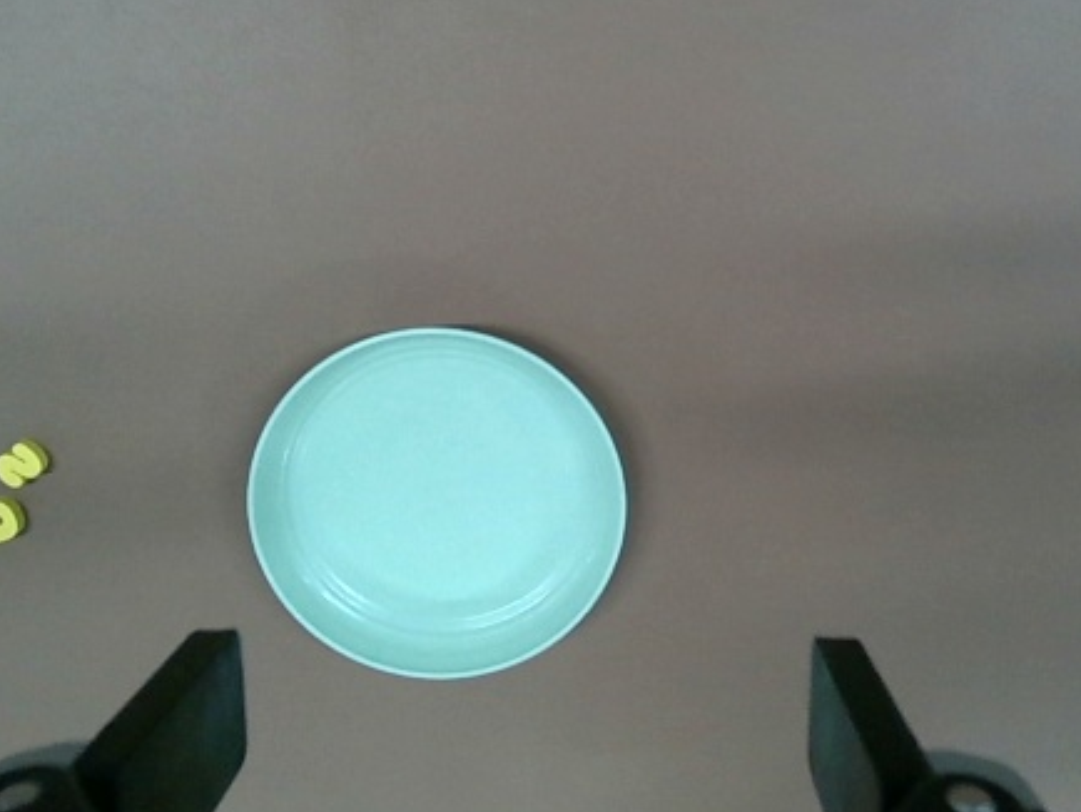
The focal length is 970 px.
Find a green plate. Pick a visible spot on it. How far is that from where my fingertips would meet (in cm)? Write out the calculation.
Where the fingertips would meet: pixel (535, 659), depth ≈ 16.4 cm
Green plate: pixel (437, 499), depth ≈ 53.0 cm
Ahead = object depth − fingertip depth = 53.0 − 16.4 = 36.6 cm
Right of the fingertips ≈ -7.8 cm
Down from the fingertips ≈ 4.6 cm
Total distance = √(ahead² + right² + down²) = √(36.6² + (-7.8)² + 4.6²) = 37.7 cm
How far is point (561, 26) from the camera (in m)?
0.48
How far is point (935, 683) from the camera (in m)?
0.57
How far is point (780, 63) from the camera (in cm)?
48.7
